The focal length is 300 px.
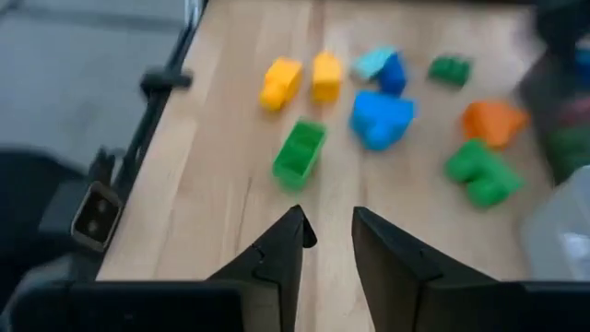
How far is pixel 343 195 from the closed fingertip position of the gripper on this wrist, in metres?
0.195

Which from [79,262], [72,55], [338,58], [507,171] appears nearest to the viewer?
[79,262]

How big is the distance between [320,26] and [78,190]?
38.4cm

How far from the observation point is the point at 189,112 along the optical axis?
35.2cm

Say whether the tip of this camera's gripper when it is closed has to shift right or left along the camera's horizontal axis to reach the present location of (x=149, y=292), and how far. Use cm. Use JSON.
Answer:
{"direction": "left", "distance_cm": 2.8}

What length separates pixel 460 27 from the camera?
0.471 metres

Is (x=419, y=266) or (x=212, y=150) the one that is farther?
(x=212, y=150)

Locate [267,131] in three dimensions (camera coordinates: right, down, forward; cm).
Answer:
(-3.3, -4.1, 34.2)

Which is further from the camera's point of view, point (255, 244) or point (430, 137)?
point (430, 137)

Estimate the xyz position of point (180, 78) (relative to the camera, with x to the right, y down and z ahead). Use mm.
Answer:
(-147, -111, 377)

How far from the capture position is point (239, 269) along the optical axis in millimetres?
62

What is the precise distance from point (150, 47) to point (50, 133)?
624 mm

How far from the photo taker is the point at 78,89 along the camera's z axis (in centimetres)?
136.1

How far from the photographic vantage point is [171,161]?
314mm

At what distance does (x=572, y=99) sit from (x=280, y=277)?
1.240ft

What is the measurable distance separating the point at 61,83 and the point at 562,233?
179.8cm

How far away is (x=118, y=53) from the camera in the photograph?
1.514 metres

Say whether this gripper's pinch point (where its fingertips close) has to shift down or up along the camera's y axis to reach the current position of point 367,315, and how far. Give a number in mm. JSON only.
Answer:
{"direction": "down", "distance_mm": 102}

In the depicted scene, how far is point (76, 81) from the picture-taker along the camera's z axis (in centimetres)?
139.3

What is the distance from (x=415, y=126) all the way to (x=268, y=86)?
17.8cm

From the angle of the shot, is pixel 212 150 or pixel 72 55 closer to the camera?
pixel 212 150

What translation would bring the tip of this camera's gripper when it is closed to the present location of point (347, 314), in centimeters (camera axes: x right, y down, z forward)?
(3.0, 10.1, 13.2)

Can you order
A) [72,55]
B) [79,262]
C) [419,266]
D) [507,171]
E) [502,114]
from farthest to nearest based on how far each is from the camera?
[72,55] → [502,114] → [507,171] → [79,262] → [419,266]

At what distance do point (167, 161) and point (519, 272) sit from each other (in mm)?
353

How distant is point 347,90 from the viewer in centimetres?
38.2

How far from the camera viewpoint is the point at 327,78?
0.349m

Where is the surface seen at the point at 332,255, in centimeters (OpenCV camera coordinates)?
(3.2, 7.9, 26.7)
